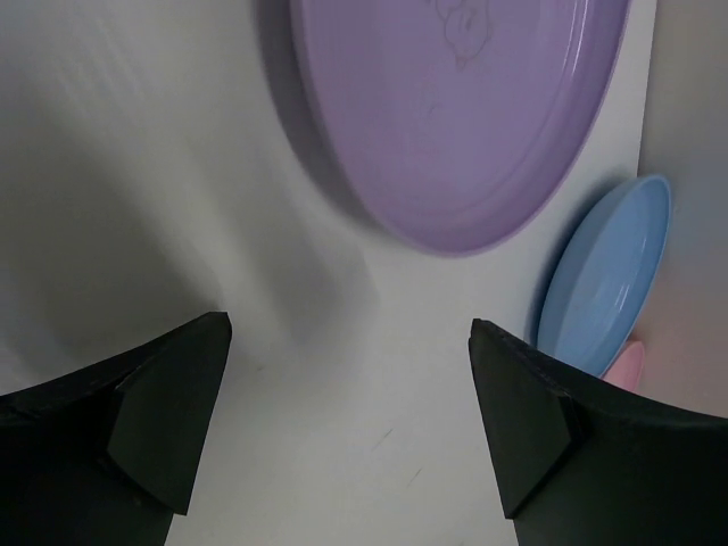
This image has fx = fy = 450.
Question: How far left or right of the fingertips is the blue plate located at (603, 279) in centimetres? Use a full sentence.
Answer: The TCP must translate sideways to align with the blue plate located at (603, 279), by 22.0 centimeters right.

Question: How far left or right of the fingertips is the round purple plastic plate located at (456, 107) in centimetres? Use a full sentence.
Answer: The TCP must translate sideways to align with the round purple plastic plate located at (456, 107), by 4.7 centimeters right.

Question: tcp to the blue plate located at (603, 279) along the approach axis, how far
Use centimetres. Use a full sentence.
Answer: In the gripper's forward direction, the gap from the tips to the blue plate located at (603, 279) measures 17.3 centimeters.

